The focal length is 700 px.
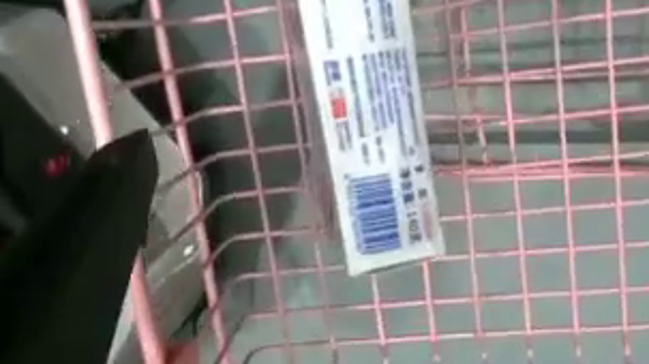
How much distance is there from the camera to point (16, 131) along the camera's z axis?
2.571ft

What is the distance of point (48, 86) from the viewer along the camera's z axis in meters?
0.76

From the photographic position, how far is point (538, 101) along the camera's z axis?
35.74 inches

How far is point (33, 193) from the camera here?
80.2 cm

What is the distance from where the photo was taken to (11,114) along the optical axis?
78.0 cm

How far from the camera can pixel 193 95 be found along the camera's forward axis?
976mm
